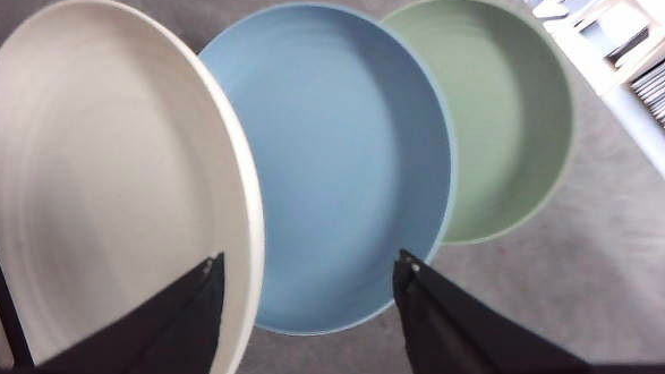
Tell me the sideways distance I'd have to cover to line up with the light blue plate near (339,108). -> Right 0.7 inches
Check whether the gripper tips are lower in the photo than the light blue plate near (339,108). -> Yes
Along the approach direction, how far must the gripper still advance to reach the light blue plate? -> 8.2 inches
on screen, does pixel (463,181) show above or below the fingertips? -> Above
